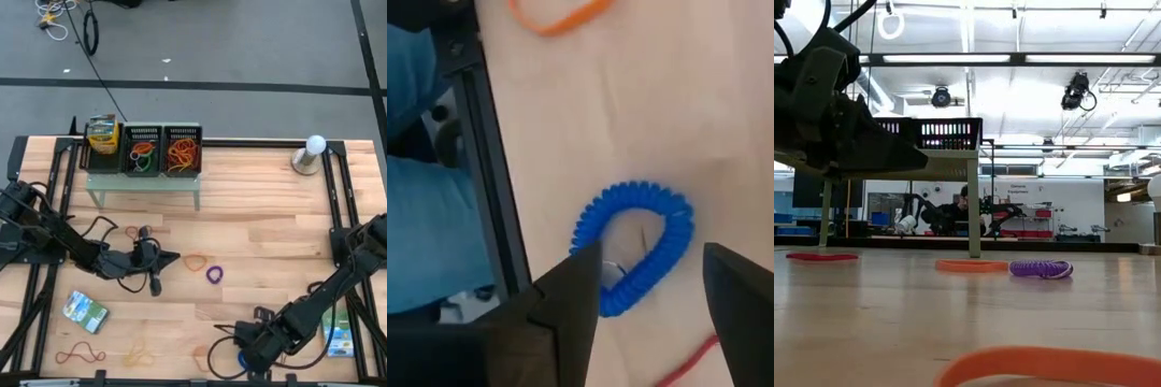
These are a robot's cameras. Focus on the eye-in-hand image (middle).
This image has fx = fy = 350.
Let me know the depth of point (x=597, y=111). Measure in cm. 14.1 centimetres
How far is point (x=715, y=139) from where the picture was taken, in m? 0.122 metres
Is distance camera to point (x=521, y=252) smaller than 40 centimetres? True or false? true
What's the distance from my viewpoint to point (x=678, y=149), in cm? 12.8 centimetres
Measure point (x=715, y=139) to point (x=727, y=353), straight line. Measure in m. 0.073 metres
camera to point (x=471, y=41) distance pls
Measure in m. 0.160 metres
